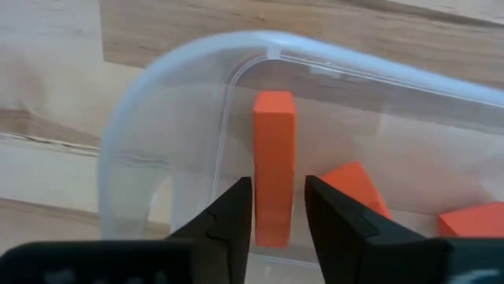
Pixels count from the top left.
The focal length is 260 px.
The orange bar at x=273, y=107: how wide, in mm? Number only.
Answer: 14
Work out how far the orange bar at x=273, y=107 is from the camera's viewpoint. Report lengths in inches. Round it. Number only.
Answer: 4
